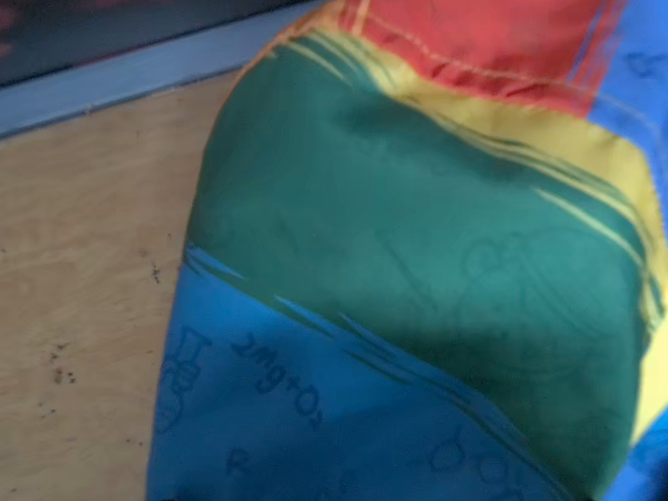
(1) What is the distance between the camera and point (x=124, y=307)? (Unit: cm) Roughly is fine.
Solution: 15 cm.
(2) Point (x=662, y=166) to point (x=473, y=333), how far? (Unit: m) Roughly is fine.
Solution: 0.06 m.
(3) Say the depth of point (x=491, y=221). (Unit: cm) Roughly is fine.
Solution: 9 cm.
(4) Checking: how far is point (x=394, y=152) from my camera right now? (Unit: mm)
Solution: 94 mm.
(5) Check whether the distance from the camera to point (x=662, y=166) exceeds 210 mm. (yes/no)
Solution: No.
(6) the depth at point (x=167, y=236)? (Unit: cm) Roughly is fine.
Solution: 16 cm.
